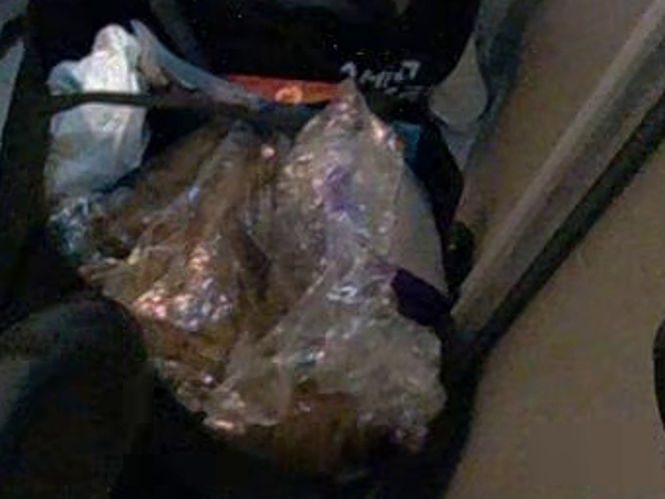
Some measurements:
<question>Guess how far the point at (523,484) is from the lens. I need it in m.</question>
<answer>0.470 m.</answer>
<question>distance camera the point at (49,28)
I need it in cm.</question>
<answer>70.0 cm.</answer>
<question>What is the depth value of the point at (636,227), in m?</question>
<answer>0.461 m.</answer>
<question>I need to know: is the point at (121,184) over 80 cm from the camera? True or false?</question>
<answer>False.</answer>
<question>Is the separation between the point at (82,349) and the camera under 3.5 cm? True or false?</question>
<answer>False.</answer>
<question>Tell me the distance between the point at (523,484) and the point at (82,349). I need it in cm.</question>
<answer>43.0 cm.</answer>
